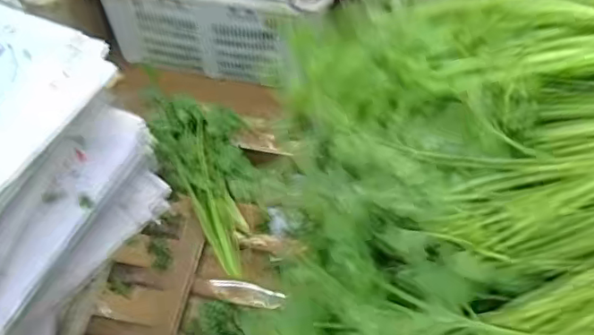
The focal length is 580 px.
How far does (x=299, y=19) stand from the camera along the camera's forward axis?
159.1 centimetres

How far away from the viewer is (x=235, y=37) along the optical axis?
1705 millimetres

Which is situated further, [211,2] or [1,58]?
[211,2]

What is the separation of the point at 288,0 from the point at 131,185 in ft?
3.65

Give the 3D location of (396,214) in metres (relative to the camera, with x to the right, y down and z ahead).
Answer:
(0.046, 0.022, 0.265)

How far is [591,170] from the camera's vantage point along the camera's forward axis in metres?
0.23

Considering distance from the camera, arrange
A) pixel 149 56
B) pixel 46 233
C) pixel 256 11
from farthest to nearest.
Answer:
pixel 149 56
pixel 256 11
pixel 46 233

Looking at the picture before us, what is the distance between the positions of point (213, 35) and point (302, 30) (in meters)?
0.29

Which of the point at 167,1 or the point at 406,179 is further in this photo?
the point at 167,1

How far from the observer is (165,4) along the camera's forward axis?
163.7 cm

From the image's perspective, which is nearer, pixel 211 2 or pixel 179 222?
pixel 179 222

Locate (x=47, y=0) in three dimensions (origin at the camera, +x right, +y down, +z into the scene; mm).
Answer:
(-667, -447, 1547)

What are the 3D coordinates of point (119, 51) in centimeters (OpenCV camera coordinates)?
(-56.7, -37.0, 184.5)

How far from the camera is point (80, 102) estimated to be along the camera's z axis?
473mm

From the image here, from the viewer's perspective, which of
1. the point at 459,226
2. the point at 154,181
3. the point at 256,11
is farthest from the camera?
the point at 256,11

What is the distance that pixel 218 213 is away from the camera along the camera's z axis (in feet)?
2.01

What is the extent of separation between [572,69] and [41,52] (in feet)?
1.36

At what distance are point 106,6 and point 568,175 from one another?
1.68m

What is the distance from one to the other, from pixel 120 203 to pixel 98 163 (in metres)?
0.05

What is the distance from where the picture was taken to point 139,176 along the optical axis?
572 millimetres

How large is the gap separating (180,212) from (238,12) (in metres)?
1.12

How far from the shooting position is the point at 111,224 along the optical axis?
1.734 ft

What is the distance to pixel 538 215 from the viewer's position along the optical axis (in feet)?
0.77
